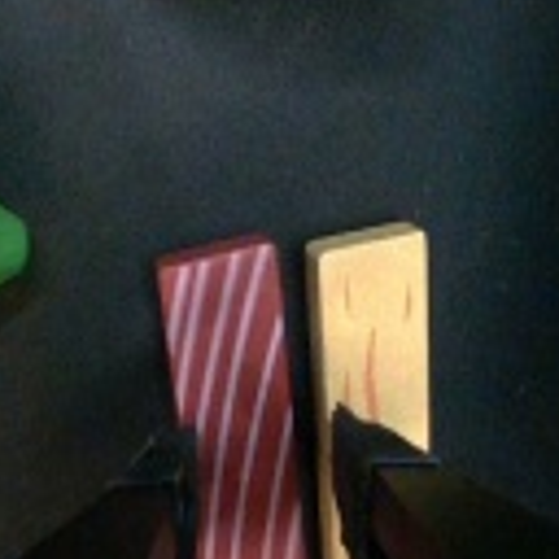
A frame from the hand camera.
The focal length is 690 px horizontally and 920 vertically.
Camera distance of the striped red salmon near column 224, row 403, in metres?
Around 0.140 m
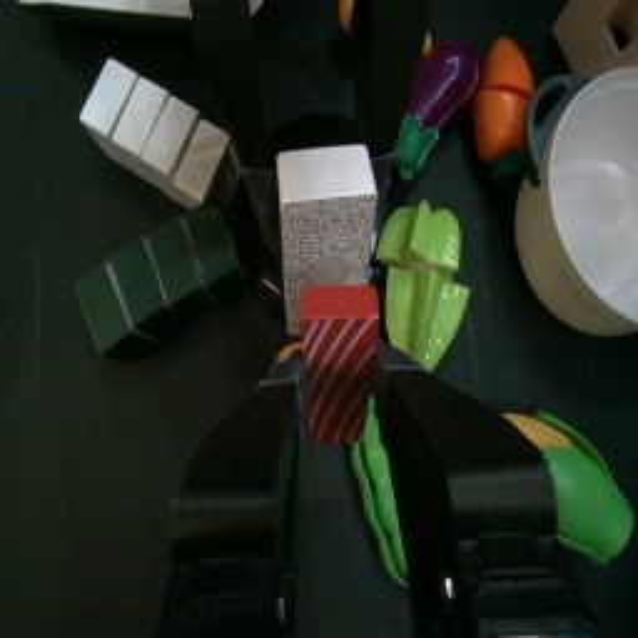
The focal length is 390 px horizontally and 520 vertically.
Camera distance of the point at column 118, row 454, in metres?
Around 0.235 m
